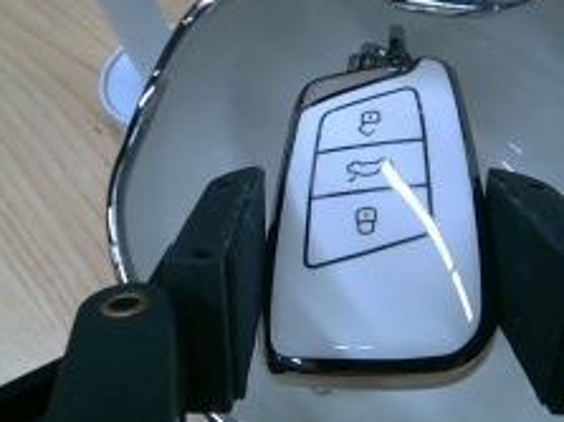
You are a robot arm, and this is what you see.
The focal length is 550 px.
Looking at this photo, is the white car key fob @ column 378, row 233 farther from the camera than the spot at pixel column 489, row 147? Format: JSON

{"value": false}

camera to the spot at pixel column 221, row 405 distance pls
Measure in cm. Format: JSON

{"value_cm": 7.9}

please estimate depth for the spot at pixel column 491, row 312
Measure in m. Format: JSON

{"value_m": 0.086}

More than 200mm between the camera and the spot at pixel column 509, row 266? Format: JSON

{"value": false}

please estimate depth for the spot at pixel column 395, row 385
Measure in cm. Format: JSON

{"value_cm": 8.5}

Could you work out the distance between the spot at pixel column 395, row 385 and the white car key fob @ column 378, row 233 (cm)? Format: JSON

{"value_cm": 2.6}

